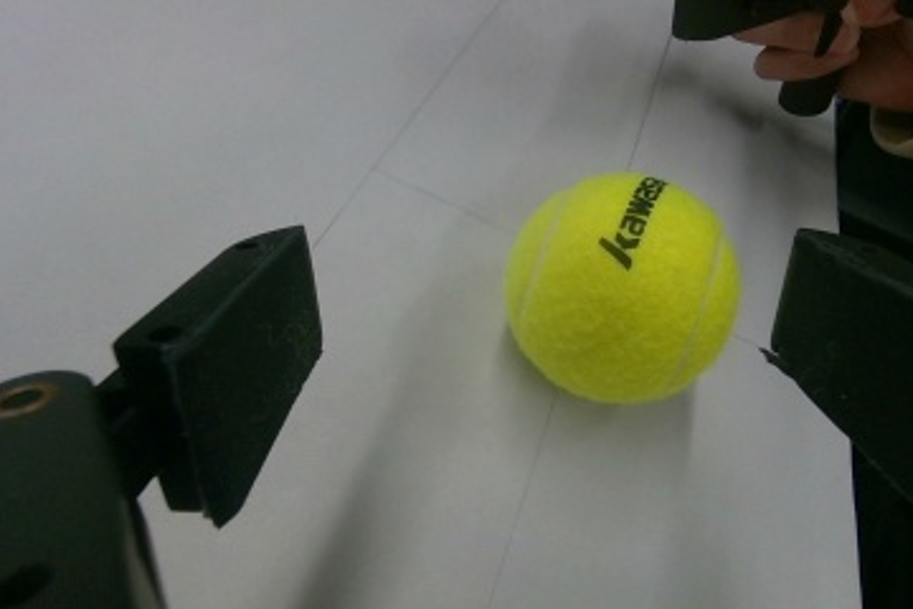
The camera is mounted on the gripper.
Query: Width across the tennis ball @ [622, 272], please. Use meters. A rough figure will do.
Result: 0.06 m
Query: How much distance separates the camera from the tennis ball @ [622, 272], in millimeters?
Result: 131 mm
